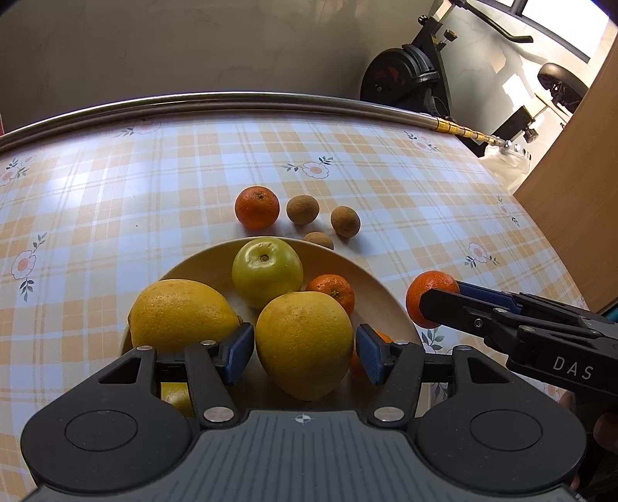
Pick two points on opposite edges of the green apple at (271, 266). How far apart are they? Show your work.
Physical size ≈ 4.4 cm
Edges: (234, 285), (297, 254)
Apparent size = √((297 - 234)² + (285 - 254)²) = 70 px
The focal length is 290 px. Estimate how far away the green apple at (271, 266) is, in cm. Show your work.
Depth = focal length · physical size / apparent size = 290 · 4.4 / 70 = 18.2 cm
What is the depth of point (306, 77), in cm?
126.8
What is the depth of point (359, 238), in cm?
27.1
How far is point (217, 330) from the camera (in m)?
0.141
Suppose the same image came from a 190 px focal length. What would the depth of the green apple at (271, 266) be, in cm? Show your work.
Depth = focal length · physical size / apparent size = 190 · 4.4 / 70 = 11.9 cm
